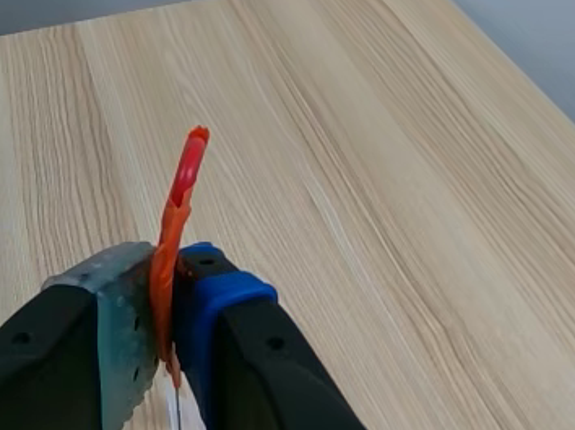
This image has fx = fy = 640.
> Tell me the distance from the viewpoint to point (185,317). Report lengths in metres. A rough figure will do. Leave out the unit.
0.11
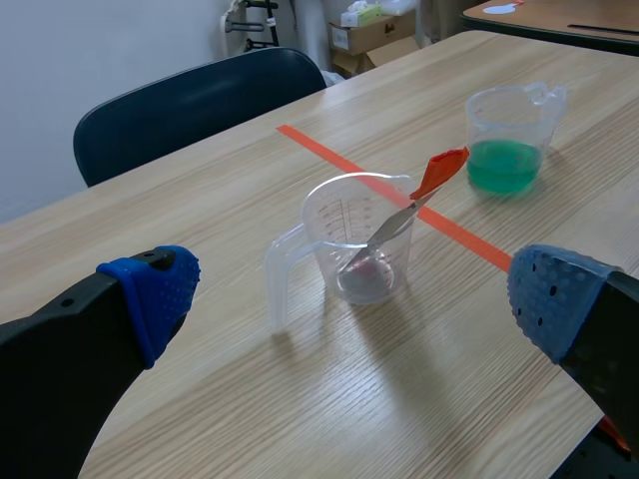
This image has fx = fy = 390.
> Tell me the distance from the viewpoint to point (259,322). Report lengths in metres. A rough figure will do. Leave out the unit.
0.35
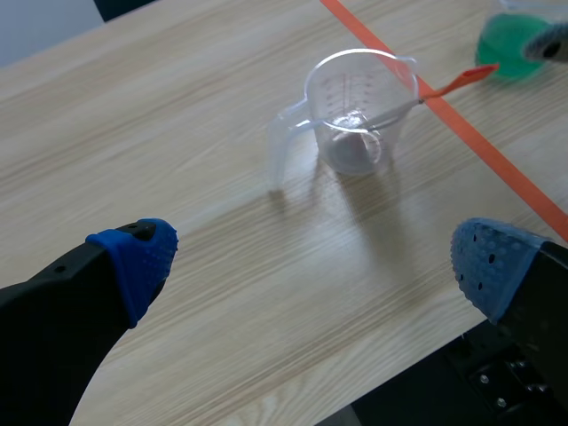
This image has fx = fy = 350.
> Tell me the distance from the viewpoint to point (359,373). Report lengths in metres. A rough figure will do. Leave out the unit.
0.27
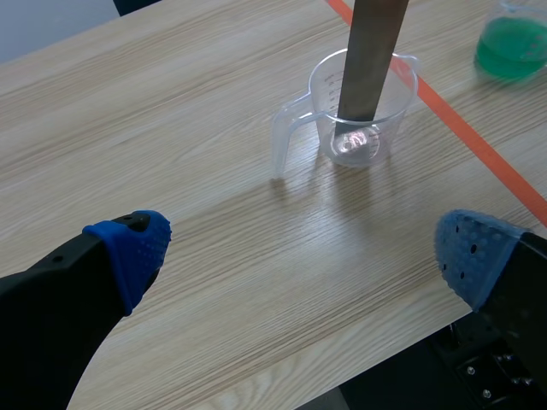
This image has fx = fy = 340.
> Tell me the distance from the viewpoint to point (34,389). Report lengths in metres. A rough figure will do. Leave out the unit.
0.06
